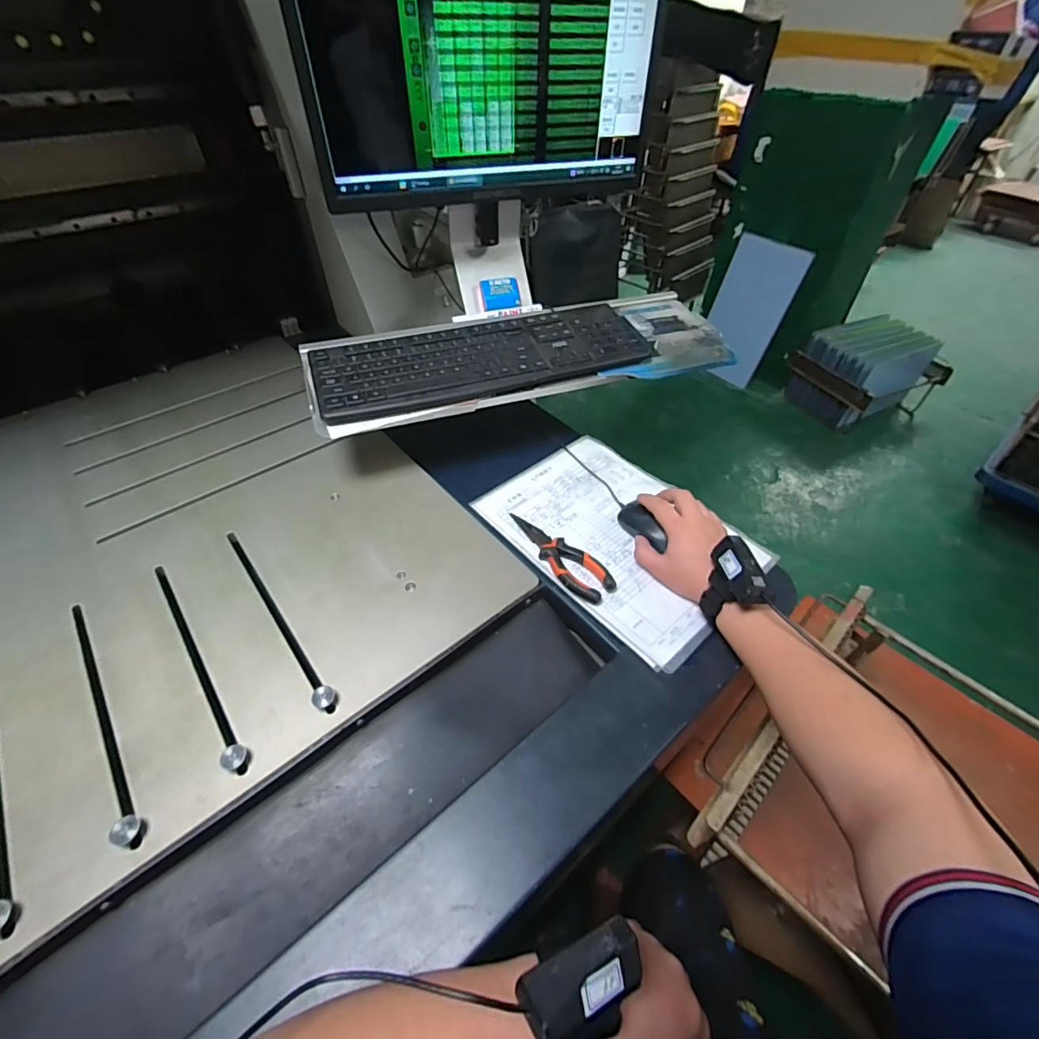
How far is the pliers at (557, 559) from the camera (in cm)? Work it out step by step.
Opposite edges: (511, 515), (601, 594)
True span parallel to the image plane ~ 14.0 cm
Span in the image = sqrt((601 - 511)**2 + (594 - 515)**2) = 120 px
Focal length ~ 480 px
Distance from the camera = focal length * true span / span in the image = 480 * 14.0 / 120 = 56.0 cm
